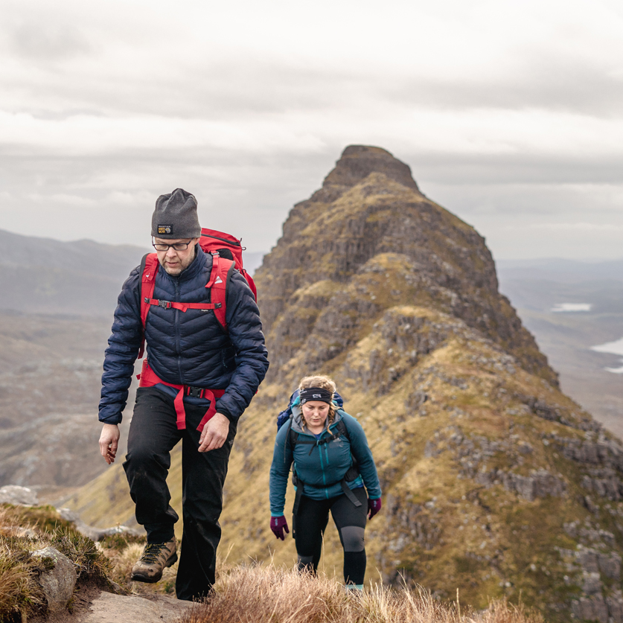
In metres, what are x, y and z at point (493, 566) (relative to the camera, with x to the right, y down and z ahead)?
(22.10, 31.01, 64.34)

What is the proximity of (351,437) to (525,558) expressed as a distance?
2627 inches

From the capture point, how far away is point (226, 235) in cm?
791

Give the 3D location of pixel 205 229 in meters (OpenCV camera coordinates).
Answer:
(-1.59, -1.23, 7.94)

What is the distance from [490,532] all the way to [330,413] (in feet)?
226

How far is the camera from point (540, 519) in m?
68.0

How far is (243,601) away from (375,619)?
1.57 metres

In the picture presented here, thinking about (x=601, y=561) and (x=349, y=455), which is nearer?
(x=349, y=455)

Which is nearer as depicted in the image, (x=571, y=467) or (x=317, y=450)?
(x=317, y=450)

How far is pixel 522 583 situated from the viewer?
205 feet

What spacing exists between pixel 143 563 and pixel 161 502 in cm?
95

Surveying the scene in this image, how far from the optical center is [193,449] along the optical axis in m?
7.13

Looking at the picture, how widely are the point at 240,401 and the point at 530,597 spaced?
6764cm

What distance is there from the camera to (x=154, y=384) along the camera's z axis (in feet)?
24.0

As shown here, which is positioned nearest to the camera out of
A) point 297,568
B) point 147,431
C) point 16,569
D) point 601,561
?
point 16,569

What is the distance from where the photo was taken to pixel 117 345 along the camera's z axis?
7264mm

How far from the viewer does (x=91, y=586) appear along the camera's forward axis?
23.3ft

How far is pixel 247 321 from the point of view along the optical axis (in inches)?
275

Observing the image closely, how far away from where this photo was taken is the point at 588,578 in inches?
2460

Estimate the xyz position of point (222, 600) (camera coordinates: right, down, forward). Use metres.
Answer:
(-1.05, 3.38, 6.20)

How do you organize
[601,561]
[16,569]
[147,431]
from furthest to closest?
[601,561] → [147,431] → [16,569]

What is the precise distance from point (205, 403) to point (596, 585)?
71989 millimetres

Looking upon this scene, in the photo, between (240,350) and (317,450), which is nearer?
(240,350)
